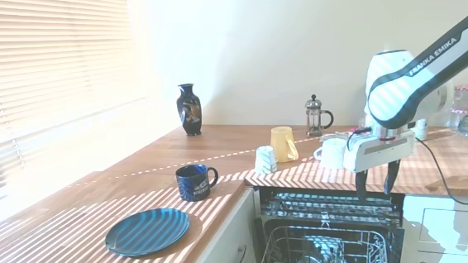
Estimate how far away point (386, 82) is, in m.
0.588
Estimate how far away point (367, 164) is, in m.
0.758
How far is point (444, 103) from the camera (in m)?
0.633
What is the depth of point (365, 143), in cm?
73.2
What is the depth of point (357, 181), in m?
0.798
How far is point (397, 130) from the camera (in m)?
0.729
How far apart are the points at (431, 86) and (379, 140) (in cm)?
22.3
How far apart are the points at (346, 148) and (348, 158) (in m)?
0.023
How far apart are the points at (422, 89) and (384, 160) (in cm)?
26.2
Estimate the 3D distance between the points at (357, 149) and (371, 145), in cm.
4.2
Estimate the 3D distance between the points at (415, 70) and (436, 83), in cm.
4.0
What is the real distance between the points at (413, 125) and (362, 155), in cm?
14.8
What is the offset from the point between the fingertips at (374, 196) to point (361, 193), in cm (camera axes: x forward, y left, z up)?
-3.4, 4.4, 0.9
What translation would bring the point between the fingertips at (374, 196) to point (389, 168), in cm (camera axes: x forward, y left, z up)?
-0.9, -3.2, 7.2
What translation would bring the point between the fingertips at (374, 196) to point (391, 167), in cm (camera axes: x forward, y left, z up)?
-1.7, -3.5, 7.4
